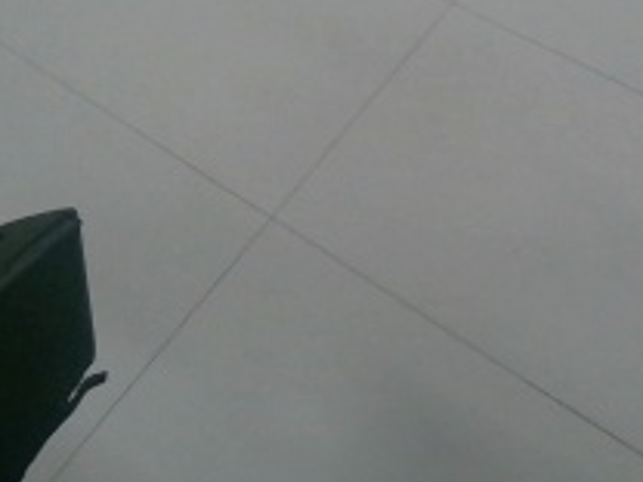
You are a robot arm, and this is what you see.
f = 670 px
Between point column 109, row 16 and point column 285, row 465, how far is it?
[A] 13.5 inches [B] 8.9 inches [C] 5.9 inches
[C] 5.9 inches
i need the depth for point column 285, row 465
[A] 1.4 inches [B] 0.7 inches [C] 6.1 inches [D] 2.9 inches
[C] 6.1 inches
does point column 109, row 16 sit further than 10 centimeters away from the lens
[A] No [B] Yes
[B] Yes
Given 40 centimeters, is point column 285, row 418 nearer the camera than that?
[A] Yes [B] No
[A] Yes
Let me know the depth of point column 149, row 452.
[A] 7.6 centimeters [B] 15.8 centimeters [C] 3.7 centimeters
[B] 15.8 centimeters
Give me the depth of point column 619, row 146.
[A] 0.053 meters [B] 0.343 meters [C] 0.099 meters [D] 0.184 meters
[D] 0.184 meters
